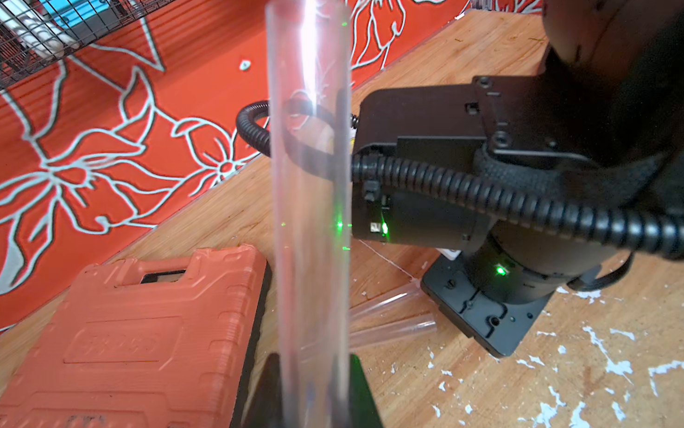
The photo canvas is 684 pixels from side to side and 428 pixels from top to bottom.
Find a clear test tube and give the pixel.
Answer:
(311, 176)

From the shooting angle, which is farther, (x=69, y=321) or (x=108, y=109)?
(x=108, y=109)

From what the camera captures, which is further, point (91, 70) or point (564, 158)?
point (91, 70)

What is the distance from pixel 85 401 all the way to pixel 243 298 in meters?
0.165

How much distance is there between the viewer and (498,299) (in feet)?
0.636

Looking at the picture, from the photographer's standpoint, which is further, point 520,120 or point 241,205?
point 241,205

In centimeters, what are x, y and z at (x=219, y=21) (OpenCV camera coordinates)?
(-19.0, -27.9, 45.5)

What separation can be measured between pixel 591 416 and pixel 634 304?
9.7 centimetres

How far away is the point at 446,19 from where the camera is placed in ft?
2.391

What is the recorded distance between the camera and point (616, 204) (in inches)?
3.53

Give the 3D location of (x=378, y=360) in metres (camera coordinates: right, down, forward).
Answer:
(0.032, 0.126, 0.300)

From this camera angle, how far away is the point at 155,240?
0.497 meters

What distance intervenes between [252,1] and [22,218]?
45.9cm

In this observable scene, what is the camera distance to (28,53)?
0.257 metres

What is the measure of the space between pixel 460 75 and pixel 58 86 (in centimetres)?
61.2

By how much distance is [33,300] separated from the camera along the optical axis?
1.589 feet

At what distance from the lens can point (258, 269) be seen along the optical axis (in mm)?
348

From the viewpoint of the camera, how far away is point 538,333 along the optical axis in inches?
11.10
